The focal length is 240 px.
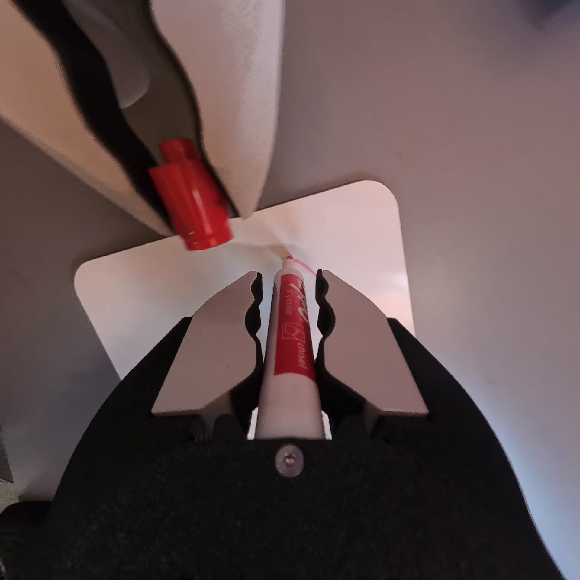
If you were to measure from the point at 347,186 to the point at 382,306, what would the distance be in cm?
8.2

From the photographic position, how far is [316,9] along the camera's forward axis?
127 millimetres

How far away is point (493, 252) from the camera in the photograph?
15.5cm

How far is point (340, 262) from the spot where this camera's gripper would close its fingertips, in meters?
0.040

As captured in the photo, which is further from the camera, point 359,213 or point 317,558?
point 359,213

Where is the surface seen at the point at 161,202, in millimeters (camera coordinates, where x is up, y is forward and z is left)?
(26, 71, 38)

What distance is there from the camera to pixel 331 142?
14.4 centimetres

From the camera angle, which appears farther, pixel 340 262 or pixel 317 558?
pixel 340 262

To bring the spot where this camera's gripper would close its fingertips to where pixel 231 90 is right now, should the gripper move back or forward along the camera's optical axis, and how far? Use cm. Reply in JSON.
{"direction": "back", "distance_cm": 9.4}

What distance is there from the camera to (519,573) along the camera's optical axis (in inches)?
1.45

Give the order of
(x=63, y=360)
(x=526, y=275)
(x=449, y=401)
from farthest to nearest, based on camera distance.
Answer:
(x=63, y=360)
(x=526, y=275)
(x=449, y=401)

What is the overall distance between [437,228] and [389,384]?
0.125m

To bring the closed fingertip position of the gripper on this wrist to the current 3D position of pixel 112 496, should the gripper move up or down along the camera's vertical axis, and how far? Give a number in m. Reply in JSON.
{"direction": "down", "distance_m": 0.048}

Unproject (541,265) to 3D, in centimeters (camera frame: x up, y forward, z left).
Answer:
(1.6, 15.5, -16.0)

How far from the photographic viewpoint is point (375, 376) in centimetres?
7.1

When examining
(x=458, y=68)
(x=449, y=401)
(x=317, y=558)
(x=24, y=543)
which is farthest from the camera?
(x=24, y=543)

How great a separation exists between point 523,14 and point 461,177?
0.254 feet

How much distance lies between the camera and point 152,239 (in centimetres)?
16.5

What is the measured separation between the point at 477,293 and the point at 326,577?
0.179 meters

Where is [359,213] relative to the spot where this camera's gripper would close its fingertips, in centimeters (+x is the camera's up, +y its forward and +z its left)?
(4.0, 0.8, -4.4)

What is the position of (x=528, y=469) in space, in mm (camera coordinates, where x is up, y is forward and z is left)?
(-147, 199, -195)

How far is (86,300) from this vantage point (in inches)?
7.06

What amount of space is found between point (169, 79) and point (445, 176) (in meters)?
0.170

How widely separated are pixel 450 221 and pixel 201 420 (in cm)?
17.0

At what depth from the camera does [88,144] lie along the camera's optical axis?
0.055m

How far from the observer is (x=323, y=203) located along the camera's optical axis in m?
0.152

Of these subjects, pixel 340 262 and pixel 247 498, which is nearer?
pixel 247 498
